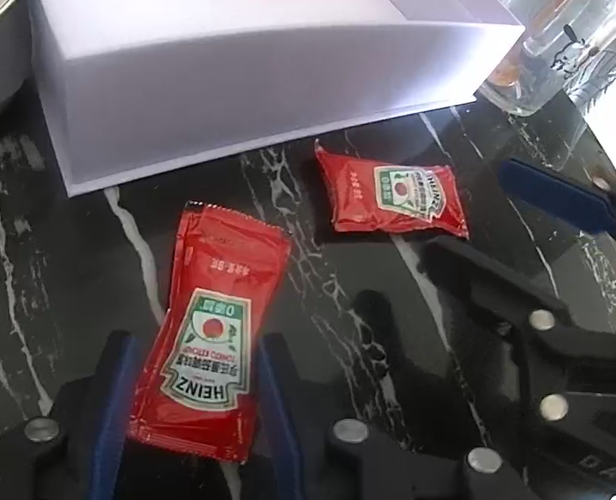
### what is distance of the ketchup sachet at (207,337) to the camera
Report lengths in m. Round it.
approx. 0.12 metres

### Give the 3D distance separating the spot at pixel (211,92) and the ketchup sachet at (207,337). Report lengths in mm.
approx. 73 millimetres

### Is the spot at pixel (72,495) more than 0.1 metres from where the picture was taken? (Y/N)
N

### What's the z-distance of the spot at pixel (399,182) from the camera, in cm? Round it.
approx. 18 centimetres

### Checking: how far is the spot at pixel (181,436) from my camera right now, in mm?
approx. 111 millimetres

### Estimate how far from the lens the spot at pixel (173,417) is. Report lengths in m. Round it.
approx. 0.11 metres

